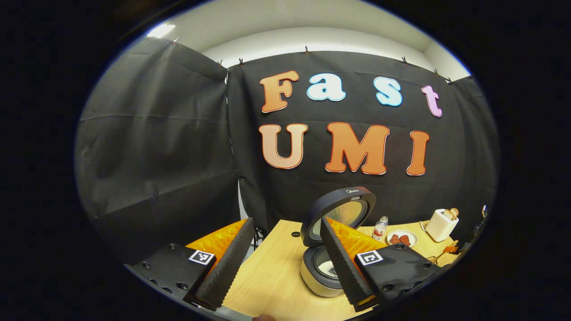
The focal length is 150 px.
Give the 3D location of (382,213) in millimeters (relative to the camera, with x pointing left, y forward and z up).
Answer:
(-610, 699, -368)

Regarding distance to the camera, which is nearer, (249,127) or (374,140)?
(374,140)

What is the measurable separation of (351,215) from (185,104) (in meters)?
0.958

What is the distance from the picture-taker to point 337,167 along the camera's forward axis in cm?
76.7

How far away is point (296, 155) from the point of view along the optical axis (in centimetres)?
85.2

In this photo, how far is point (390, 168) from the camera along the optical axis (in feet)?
2.177

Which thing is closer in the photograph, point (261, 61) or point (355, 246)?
point (355, 246)

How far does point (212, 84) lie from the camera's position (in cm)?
78.1

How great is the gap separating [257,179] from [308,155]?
445mm

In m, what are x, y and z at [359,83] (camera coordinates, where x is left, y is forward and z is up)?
(-0.448, 0.650, 0.547)

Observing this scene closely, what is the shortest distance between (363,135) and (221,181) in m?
0.900

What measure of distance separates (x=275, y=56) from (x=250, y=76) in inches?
10.22

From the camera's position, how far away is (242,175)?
1021 mm

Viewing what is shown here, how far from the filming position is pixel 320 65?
0.703 m

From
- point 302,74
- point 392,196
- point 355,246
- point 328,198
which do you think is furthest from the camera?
point 302,74

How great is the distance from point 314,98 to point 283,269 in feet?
3.281

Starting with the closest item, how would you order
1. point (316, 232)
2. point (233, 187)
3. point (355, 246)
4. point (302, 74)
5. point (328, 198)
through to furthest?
1. point (355, 246)
2. point (328, 198)
3. point (316, 232)
4. point (302, 74)
5. point (233, 187)

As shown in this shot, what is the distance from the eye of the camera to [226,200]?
0.870 metres

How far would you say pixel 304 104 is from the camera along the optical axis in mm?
780

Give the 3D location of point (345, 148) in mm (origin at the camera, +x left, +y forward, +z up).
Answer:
(-331, 732, 88)

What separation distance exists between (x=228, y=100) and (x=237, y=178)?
68.2 centimetres

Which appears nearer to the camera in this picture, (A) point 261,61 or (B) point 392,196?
(B) point 392,196

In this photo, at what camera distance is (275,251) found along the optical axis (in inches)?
21.66
